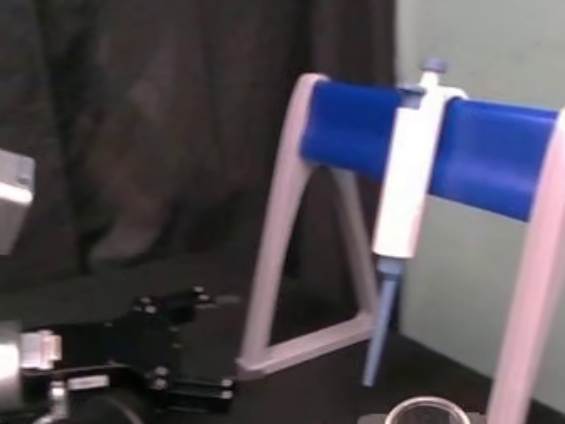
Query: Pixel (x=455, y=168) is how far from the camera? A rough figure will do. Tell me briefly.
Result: Maybe 437mm.
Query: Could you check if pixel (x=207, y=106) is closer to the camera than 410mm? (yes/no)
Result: No.
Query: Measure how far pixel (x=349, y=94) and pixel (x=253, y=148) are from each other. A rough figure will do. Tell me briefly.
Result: My estimate is 406mm.
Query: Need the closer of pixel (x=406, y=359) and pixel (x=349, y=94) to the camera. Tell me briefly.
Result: The closer one is pixel (x=349, y=94).
